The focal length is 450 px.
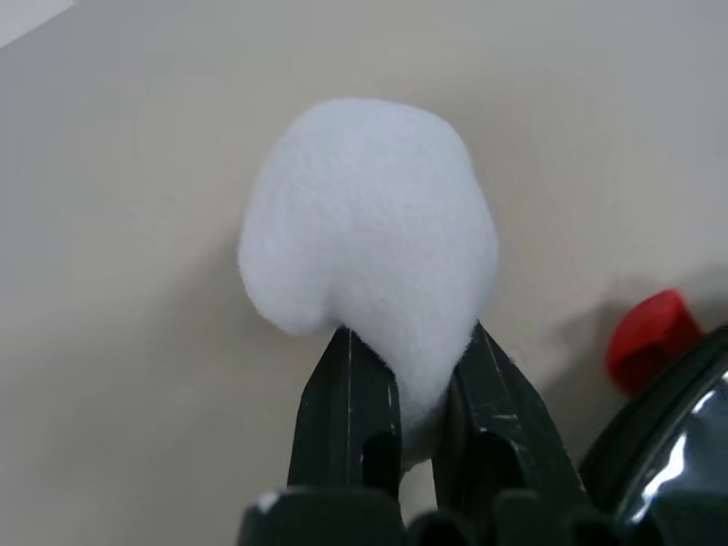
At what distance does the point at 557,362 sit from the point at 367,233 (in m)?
0.084

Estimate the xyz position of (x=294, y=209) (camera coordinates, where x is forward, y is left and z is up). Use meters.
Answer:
(0.072, 0.011, 0.010)

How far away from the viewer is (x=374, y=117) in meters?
0.078

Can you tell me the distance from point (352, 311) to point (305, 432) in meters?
0.019

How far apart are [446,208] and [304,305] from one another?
1.09 inches

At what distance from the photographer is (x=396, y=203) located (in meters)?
0.068

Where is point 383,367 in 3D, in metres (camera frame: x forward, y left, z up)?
(0.064, -0.003, -0.013)

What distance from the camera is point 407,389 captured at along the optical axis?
6.5 cm

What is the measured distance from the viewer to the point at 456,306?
67 mm

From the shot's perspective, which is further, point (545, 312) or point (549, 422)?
point (545, 312)

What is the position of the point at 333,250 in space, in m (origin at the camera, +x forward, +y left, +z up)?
(0.069, 0.005, 0.004)

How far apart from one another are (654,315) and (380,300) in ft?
0.269

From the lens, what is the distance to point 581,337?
125 mm

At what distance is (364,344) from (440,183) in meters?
0.029

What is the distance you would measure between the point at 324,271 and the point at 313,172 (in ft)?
0.053

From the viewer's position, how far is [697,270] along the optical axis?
0.406 feet

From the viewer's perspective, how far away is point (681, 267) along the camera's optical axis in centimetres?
12.5

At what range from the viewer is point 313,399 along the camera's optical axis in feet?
0.204

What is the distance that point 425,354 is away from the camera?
0.212ft

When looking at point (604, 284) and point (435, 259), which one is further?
point (604, 284)

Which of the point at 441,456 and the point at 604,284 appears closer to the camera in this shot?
the point at 441,456
